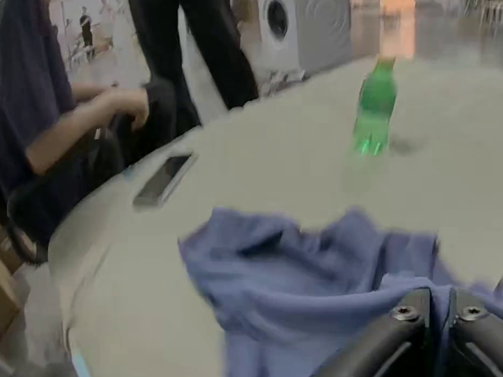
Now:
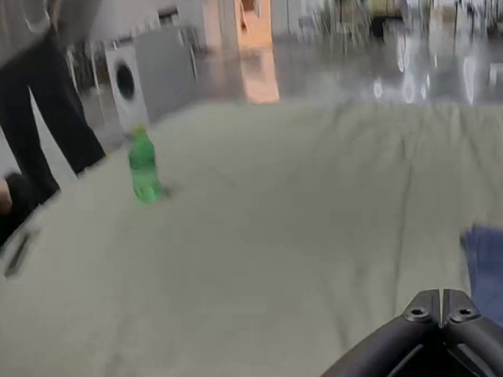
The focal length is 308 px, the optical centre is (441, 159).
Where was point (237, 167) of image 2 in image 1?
[483, 133]
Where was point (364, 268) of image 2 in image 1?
out of view
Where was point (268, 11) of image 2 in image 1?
out of view
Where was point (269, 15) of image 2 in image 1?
out of view
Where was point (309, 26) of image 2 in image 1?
out of view
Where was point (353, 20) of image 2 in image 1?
out of view
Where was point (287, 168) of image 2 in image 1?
out of view
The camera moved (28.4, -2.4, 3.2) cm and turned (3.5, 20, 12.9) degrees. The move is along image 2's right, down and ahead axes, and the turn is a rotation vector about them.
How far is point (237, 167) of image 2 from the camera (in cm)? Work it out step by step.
Match in image 1: (483, 133)
Lens distortion: too large to triangulate
Depth ≈ 54.1 cm
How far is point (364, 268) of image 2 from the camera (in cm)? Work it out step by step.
Match in image 1: out of view, so can't triangulate
Depth ≈ 34.7 cm
